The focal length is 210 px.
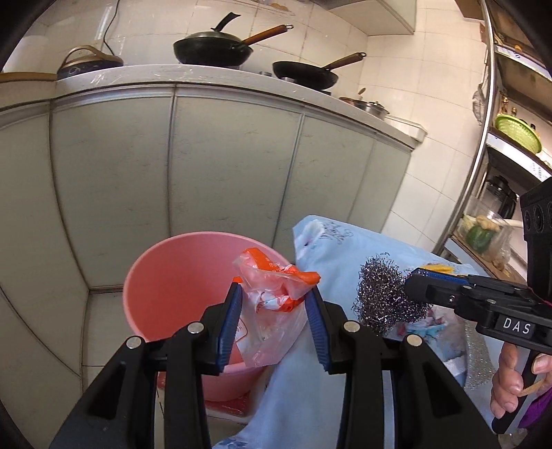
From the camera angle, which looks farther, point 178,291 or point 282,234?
point 282,234

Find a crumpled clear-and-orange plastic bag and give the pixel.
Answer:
(272, 304)

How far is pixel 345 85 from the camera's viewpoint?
3.720ft

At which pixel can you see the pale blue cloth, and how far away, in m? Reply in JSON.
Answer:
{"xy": [345, 262], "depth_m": 0.345}

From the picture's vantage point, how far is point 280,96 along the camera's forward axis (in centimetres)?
53.0

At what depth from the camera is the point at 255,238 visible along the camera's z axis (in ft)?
2.625

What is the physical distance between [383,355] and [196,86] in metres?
0.603

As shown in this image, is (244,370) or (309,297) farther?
(244,370)

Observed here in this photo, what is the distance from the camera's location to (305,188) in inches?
30.38

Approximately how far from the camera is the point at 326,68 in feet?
2.111

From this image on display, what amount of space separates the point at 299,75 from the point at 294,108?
0.304 meters

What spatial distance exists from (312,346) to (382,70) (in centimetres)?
156.7

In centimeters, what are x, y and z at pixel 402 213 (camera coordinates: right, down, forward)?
(74.0, -12.2, 107.5)

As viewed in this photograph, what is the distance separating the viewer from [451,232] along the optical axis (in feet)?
1.733

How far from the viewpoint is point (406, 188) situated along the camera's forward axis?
3.381ft

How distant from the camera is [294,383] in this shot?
0.512 ft

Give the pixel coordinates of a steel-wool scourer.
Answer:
(380,293)

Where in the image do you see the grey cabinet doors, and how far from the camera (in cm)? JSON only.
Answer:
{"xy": [172, 165], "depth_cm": 51.8}

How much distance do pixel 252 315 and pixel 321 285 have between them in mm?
176

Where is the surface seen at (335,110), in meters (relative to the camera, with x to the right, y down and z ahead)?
(0.208, -0.424, 0.617)

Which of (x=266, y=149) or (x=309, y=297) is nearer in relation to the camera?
(x=309, y=297)
